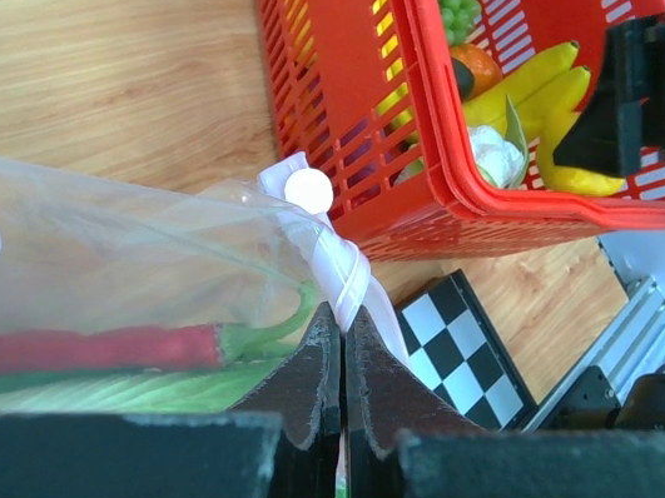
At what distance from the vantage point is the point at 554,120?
501 millimetres

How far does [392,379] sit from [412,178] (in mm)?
215

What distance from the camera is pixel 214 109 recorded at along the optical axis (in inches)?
18.75

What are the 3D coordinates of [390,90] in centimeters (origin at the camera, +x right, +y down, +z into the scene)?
(3.3, -9.1, 31.0)

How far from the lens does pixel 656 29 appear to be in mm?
320

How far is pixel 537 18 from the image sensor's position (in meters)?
0.554

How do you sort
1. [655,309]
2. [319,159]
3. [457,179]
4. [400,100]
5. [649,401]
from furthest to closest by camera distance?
[655,309] > [649,401] > [319,159] > [400,100] > [457,179]

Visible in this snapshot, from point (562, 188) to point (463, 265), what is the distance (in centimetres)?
16.3

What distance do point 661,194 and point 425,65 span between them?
306 millimetres

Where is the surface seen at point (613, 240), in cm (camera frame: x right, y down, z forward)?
(41.0, -1.2, 77.4)

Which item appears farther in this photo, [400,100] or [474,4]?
[474,4]

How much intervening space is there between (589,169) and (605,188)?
0.031 metres

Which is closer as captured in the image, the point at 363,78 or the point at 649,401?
the point at 363,78

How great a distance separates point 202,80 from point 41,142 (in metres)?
0.145

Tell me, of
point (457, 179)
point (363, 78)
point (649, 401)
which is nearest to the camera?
point (457, 179)

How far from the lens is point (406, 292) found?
0.513 m

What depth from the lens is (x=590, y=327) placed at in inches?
25.73

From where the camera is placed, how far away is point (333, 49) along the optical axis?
0.373 metres

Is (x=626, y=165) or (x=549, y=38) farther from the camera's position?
(x=549, y=38)

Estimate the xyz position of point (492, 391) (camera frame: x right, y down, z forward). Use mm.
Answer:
(148, 131, 494)

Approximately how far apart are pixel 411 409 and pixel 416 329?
1.309 ft

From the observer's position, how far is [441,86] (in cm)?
26.4

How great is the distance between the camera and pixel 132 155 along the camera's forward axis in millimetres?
427
